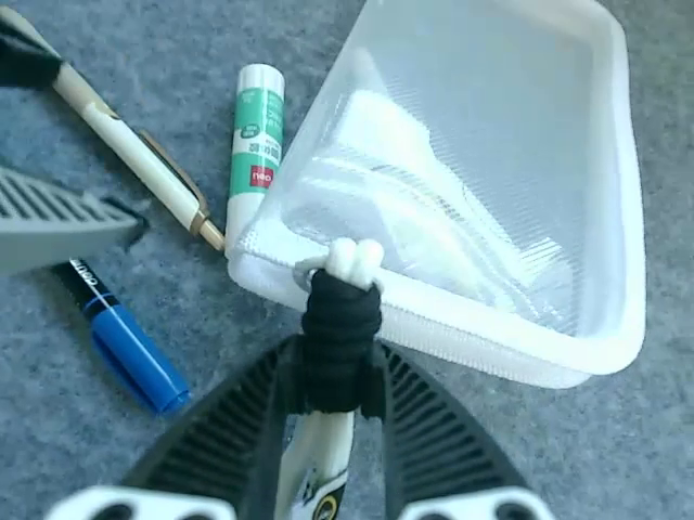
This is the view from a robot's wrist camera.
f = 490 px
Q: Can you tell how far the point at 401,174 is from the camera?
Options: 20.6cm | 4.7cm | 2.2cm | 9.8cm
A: 20.6cm
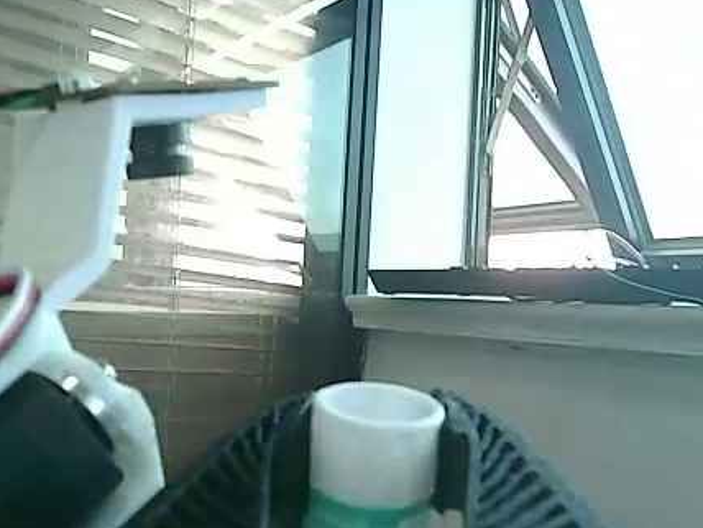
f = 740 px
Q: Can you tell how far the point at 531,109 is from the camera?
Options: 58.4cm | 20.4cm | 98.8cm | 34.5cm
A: 98.8cm
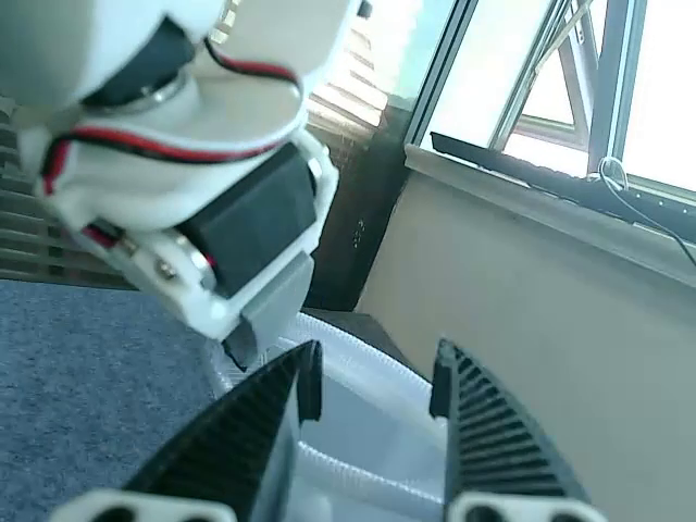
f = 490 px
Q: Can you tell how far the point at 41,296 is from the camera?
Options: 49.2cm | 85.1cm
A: 49.2cm
